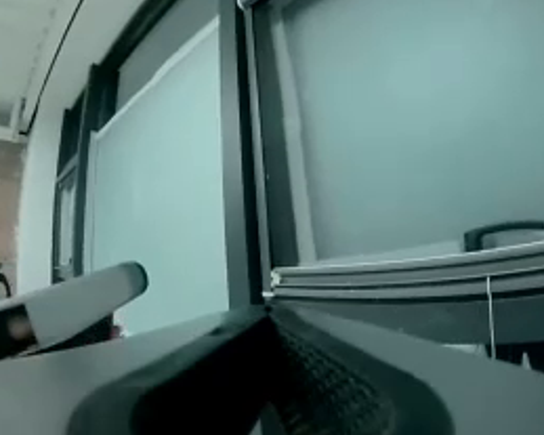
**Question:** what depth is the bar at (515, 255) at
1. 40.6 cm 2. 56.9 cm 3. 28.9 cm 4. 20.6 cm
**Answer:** 1

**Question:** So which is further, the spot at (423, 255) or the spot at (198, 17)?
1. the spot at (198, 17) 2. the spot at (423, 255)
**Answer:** 1

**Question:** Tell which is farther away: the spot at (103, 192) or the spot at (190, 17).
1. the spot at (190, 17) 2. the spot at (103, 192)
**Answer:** 2

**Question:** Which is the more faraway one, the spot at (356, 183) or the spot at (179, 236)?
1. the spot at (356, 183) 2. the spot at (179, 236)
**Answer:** 2

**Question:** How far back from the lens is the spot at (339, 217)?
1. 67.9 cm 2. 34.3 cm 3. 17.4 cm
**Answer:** 1

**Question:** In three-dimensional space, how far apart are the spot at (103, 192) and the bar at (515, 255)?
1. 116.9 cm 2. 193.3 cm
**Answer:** 2

